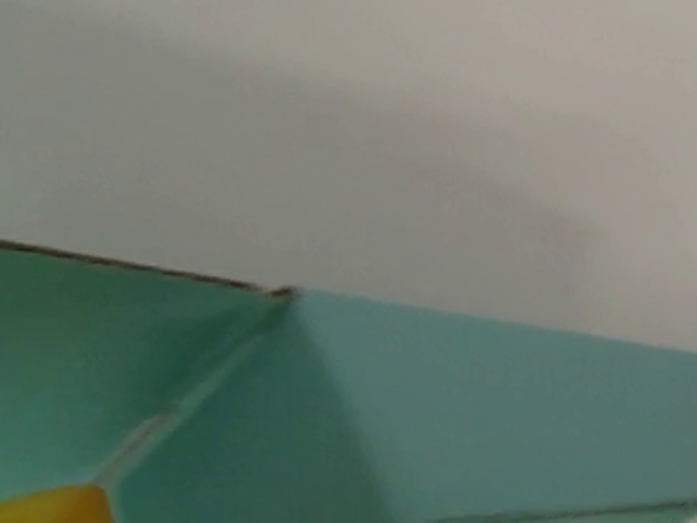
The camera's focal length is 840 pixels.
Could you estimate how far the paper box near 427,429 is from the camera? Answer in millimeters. 119
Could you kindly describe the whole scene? A plain, pale gray surface with a soft shadow across it fills the upper part of the view. Below it, teal panels meet at a corner, like part of an open box, and a thin brown edge runs along the top of the left one. A small piece of something yellow-orange shows at the bottom left.
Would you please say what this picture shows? It is a slightly blurry close-up of teal panels meeting at a corner, next to a plain pale gray surface, with a bit of something yellow at the lower left.
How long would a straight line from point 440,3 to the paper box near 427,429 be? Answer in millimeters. 195
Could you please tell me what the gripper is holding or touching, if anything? Nothing that can be seen.
